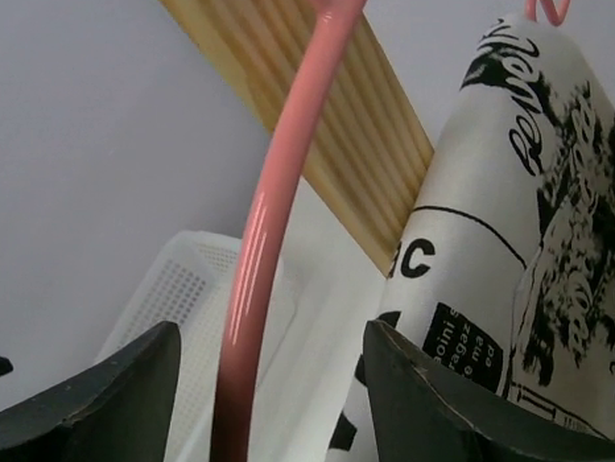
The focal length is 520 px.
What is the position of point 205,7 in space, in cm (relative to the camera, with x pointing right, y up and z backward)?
(-2.5, 5.5, -12.9)

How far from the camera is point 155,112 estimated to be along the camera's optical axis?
2.648 ft

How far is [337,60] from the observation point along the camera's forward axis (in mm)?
136

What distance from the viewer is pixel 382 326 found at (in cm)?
13.4

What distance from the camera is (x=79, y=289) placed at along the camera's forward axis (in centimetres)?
79.5

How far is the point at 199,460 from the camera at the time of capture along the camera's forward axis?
61.3 centimetres

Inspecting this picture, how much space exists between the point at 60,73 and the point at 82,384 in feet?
2.372

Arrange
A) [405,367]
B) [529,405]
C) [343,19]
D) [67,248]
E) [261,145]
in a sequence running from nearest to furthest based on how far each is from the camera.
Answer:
1. [405,367]
2. [343,19]
3. [529,405]
4. [67,248]
5. [261,145]

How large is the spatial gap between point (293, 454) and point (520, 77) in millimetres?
546

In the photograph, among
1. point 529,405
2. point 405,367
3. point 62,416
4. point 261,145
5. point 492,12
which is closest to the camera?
point 62,416

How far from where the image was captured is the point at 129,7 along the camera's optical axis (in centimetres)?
74.1

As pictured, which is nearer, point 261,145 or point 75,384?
point 75,384

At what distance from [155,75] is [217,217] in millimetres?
266

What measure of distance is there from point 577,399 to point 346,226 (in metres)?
0.142

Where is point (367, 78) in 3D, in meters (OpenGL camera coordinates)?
(0.020, 0.050, -0.173)

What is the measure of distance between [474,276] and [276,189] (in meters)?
0.090

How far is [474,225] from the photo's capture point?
183 millimetres

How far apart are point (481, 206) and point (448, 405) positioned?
11.2 cm

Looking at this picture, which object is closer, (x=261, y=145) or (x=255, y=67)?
(x=255, y=67)

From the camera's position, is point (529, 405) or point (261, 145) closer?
point (529, 405)

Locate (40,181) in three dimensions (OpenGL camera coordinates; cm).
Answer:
(-37.9, 7.0, -71.8)

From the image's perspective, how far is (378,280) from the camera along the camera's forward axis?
0.702m

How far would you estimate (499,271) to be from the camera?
0.189 m
